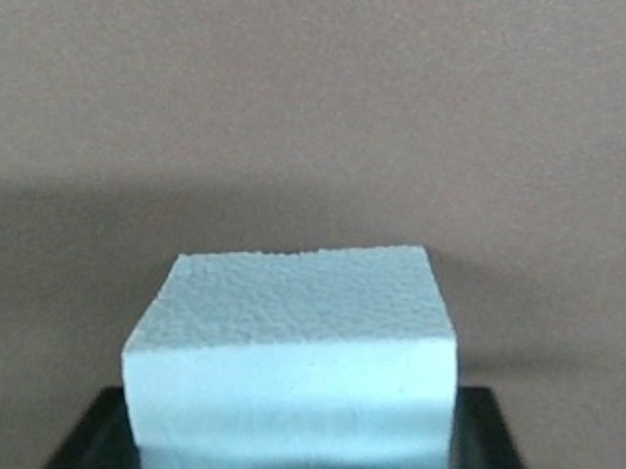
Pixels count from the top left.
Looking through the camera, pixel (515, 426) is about 197 mm away.
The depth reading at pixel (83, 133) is 178 mm.
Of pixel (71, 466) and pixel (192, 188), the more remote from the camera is pixel (192, 188).
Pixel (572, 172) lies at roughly 181 mm from the camera.
